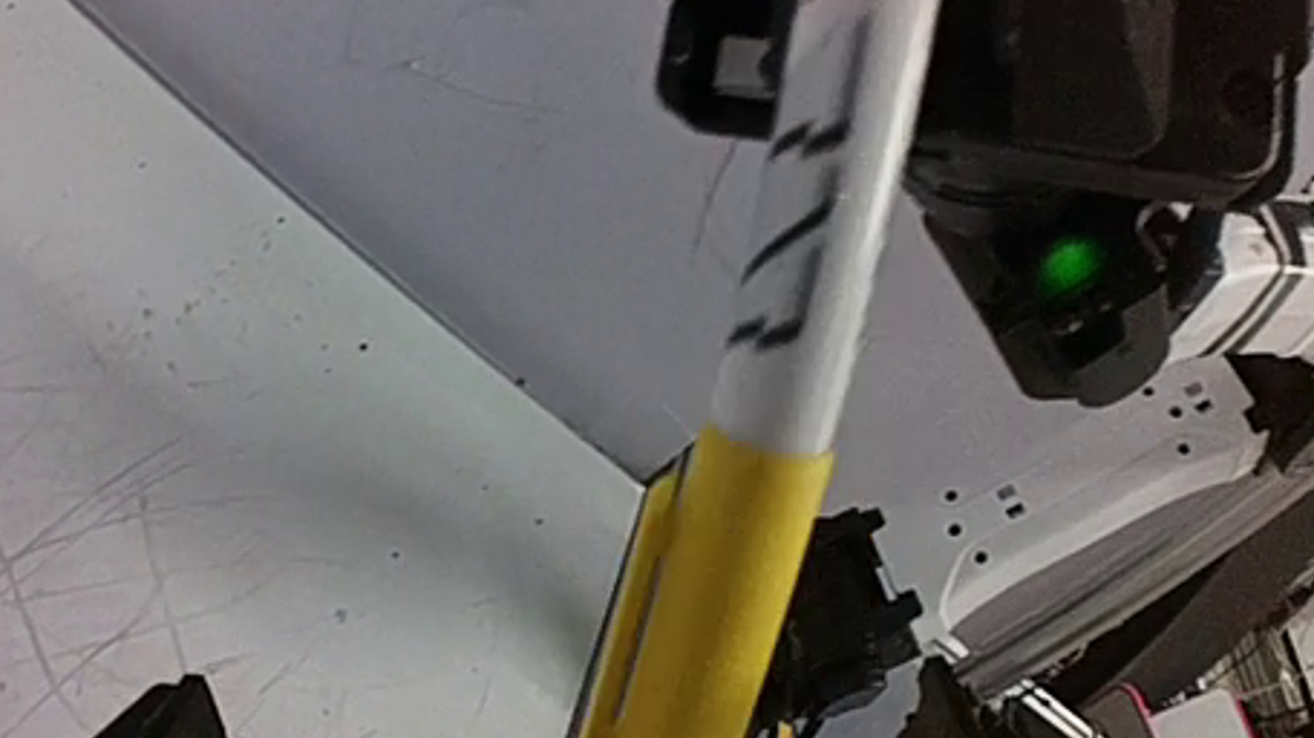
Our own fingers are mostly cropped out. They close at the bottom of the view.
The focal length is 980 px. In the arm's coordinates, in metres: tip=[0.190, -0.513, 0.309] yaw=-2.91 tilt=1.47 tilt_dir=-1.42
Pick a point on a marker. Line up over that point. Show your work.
Marker: pixel (837, 185)
Where the gripper would land: below the image
Offset right in the image ≈ -0.025 m
Offset up in the image ≈ 0.005 m
Image right, in the arm's axes = (cos(yaw), sin(yaw)) = (cos(-2.91), sin(-2.91)) = (-0.973, -0.230)
Image up, in the arm's axes = (-sin(yaw), cos(yaw)) = (0.230, -0.973)
Move = offset right · image right + offset up · image up = -0.025 · (-0.973, -0.230) + 0.005 · (0.230, -0.973) = (0.025, 0.001) m
Target = tip + move = (0.190, -0.513) + (0.025, 0.001) = (0.215, -0.512) m
Distance to move = √(0.025² + 0.001²) = 0.025 m
Lined up to begin with (within 0.02 m)? 0.025 ≥ 0.02, so no
